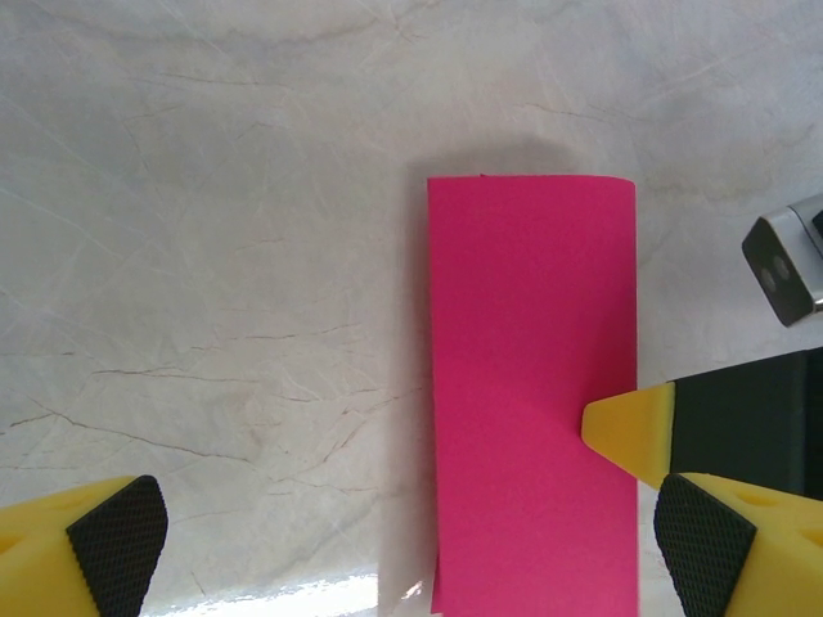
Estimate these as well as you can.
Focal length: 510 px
Does the pink paper located at x=535, y=273 lie left or right of the jaws? Answer in a sentence. I'm going with right.
How much farther forward along the tool axis is the pink paper located at x=535, y=273 than the fingertips, in cm? Tell me briefly. Around 11.5 cm to go.
